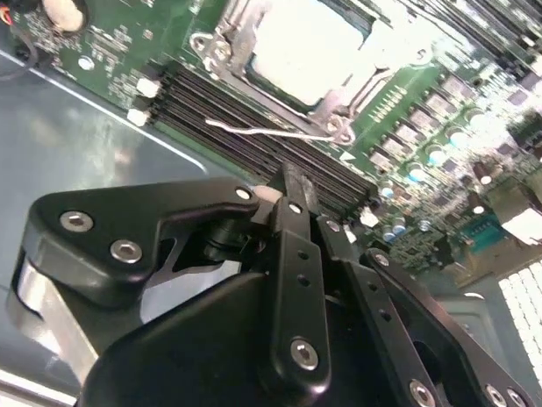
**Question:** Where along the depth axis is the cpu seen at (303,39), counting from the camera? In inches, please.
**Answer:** Close to 6.4in.

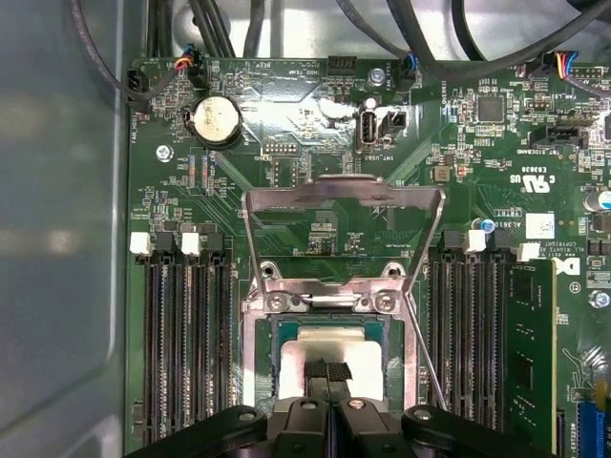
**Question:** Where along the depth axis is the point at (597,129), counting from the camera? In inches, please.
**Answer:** Close to 6.7in.

